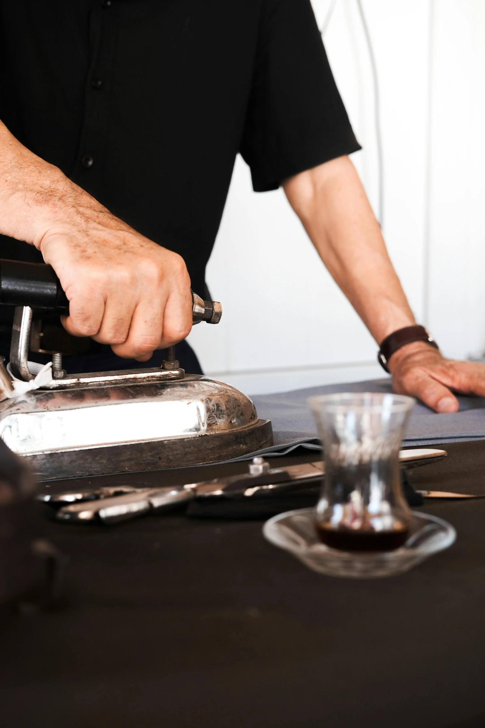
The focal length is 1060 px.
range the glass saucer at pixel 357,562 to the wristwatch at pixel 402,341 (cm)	64.9
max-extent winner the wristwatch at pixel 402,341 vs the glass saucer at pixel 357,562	glass saucer
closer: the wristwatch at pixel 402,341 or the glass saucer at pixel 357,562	glass saucer
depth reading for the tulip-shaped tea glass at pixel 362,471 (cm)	60.1
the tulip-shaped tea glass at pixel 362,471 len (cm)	8.9
